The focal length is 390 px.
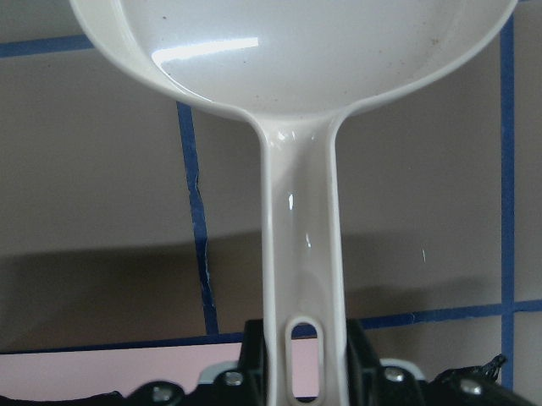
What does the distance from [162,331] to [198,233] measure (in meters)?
0.09

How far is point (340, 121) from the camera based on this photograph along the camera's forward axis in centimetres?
15.8

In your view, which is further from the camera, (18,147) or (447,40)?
(18,147)

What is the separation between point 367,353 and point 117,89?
0.26 m

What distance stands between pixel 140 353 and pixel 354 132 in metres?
0.24

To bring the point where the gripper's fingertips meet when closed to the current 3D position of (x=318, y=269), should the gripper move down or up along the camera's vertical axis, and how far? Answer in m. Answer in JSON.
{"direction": "up", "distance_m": 0.033}

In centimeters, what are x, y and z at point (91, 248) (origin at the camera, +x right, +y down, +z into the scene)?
(-14.1, 3.5, 30.6)

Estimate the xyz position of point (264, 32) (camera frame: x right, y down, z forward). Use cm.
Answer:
(-0.5, -9.7, 22.5)

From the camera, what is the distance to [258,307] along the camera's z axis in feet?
1.02

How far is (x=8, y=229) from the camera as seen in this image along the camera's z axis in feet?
1.00

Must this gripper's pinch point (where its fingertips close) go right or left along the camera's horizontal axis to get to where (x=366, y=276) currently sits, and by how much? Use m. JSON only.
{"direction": "right", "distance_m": 0.061}

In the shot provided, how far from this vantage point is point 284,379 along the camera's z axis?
11.8cm

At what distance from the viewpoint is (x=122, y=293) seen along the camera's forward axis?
1.023ft

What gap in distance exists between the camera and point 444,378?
0.11 meters

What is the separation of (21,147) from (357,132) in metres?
0.25

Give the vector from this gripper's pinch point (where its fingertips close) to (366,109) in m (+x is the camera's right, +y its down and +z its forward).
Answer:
(0.029, -0.099, 0.013)

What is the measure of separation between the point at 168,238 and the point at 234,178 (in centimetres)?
6.9

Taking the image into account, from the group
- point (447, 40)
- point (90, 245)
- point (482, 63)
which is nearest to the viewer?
point (447, 40)

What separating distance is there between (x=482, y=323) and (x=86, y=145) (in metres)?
0.34

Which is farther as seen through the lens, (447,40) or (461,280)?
(461,280)

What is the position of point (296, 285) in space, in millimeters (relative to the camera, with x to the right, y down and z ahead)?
(9, 31, 149)

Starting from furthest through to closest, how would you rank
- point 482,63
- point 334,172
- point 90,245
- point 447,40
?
point 90,245 → point 482,63 → point 447,40 → point 334,172

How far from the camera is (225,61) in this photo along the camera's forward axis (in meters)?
0.23

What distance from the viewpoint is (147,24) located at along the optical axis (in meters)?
0.22

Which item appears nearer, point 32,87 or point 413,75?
point 413,75

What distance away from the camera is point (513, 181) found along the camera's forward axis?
11.63 inches

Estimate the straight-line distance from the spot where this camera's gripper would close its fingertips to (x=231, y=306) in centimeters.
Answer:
16.1
